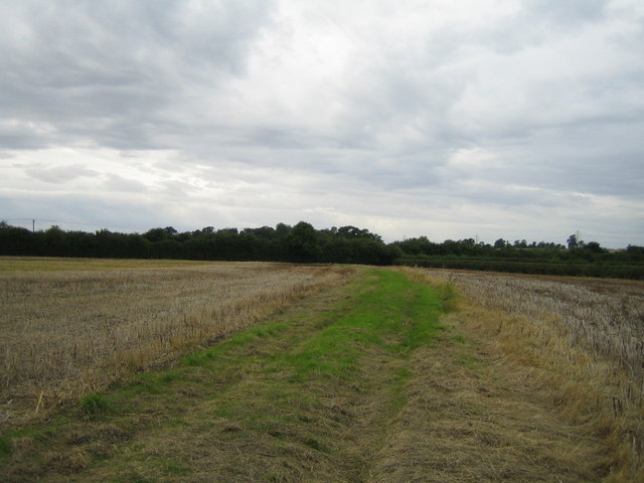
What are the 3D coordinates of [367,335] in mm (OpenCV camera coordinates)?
(1506, 3094, 14742)

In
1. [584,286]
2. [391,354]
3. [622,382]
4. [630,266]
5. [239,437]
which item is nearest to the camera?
[239,437]

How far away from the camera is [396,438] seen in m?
6.88

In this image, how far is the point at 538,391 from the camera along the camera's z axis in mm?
9242

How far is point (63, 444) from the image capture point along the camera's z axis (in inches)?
245

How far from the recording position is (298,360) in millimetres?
11359

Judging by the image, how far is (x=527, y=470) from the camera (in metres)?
5.90

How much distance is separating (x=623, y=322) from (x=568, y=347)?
10772mm

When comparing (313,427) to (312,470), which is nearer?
(312,470)

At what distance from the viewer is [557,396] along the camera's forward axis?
870 centimetres

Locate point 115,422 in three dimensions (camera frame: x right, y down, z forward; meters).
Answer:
(-3.24, 2.83, 7.03)

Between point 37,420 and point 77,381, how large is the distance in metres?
1.69

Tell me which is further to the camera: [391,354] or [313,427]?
[391,354]

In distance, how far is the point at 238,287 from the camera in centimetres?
3119

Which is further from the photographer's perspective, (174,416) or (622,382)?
(622,382)

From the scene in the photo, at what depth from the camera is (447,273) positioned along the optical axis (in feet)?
213

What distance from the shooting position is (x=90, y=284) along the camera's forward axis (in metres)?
30.5

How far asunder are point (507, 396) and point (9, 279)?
33950 mm

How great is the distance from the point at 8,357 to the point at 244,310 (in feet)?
30.1

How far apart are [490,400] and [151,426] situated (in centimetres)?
612

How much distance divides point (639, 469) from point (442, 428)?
8.49 ft

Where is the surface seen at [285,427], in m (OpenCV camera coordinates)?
(-0.57, 2.89, 6.99)

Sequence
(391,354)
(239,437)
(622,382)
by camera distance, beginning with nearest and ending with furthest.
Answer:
1. (239,437)
2. (622,382)
3. (391,354)
